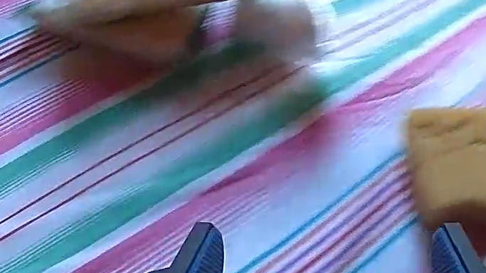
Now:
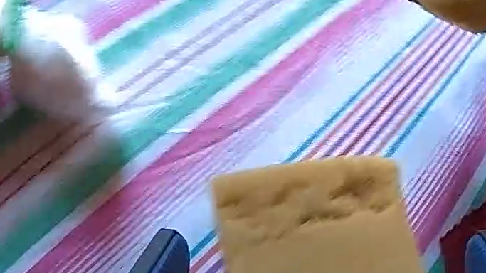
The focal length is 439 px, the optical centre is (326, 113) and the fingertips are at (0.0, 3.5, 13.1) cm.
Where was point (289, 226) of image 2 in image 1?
[464, 144]
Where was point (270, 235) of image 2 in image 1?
[452, 148]
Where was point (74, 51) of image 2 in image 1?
[310, 3]
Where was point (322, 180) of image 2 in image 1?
[483, 120]
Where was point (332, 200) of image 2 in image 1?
out of view
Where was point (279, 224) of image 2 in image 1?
[458, 142]
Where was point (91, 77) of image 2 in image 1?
[321, 25]
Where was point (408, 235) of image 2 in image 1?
out of view
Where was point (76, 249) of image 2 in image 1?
[286, 156]
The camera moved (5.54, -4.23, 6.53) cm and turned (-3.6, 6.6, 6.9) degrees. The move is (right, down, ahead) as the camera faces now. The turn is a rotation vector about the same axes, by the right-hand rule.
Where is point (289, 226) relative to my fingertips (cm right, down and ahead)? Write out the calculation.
In image 1: (464, 144)
Lens distortion: small
Corrected for the turn = (464, 144) rotated by (3.6, -6.6, -6.9) degrees = (411, 103)
Shift in y = 103 - 226 = -123 px
Pixels from centre = 103 - 113 = -10 px
Depth = (focal length × move down - pixels from centre × move ahead) / shift = (439 × (-4.23) - (-10) × 6.53) / (-123) = (-1856.97 - (-65.3)) / (-123) = -1791.67 / (-123) = 14.6 cm
Right of the camera = (x - centre x) × depth / focal length = (289 - 326) × 14.6 / 439 = -1.2 cm
Down from the camera = (y - centre y) × depth / focal length = (226 - 113) × 14.6 / 439 = 3.8 cm
From the fingertips = (right, down, depth) - fingertips = (-1.2, 3.8, 14.6) - (0.0, 3.5, 13.1) = (-1.2, 0.3, 1.5) cm
Between the fingers? maybe
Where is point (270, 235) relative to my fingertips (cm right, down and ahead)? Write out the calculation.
In image 1: (452, 148)
Lens distortion: small
Corrected for the turn = (452, 148) rotated by (3.6, -6.6, -6.9) degrees = (400, 108)
Shift in x = 400 - 270 = 130 px
Pixels from centre = 400 - 326 = 74 px
Depth = (focal length × move right - pixels from centre × move ahead) / shift = (439 × 5.54 - 74 × 6.53) / 130 = (2432.06 - 483.22) / 130 = 1948.84 / 130 = 15.0 cm
Right of the camera ≈ -2.0 cm
Down from the camera ≈ 4.3 cm
From the fingertips = (right, down, depth) - fingertips = (-2.0, 4.3, 15.0) - (0.0, 3.5, 13.1) = (-2.0, 0.8, 1.9) cm
Between the fingers? no
